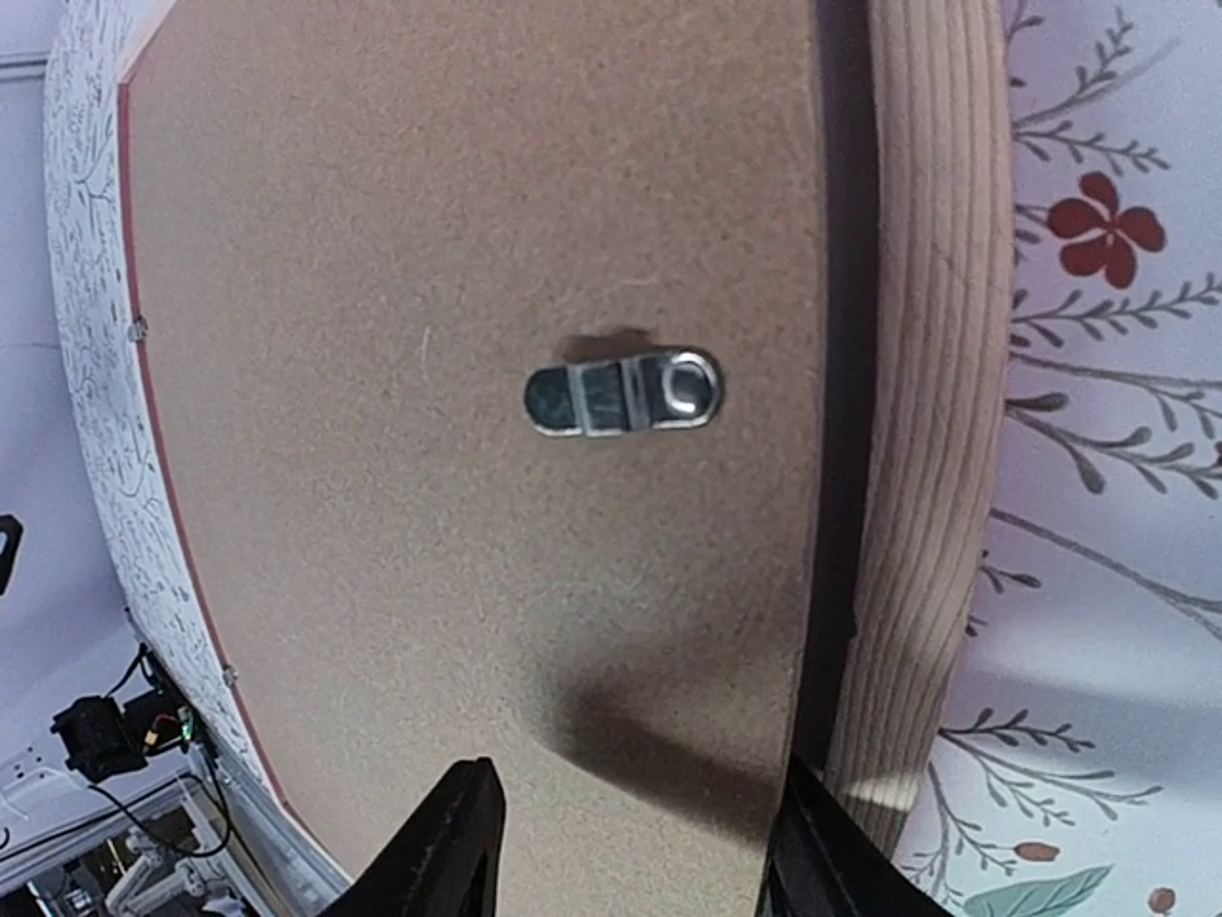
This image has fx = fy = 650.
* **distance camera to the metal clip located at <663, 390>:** 91mm
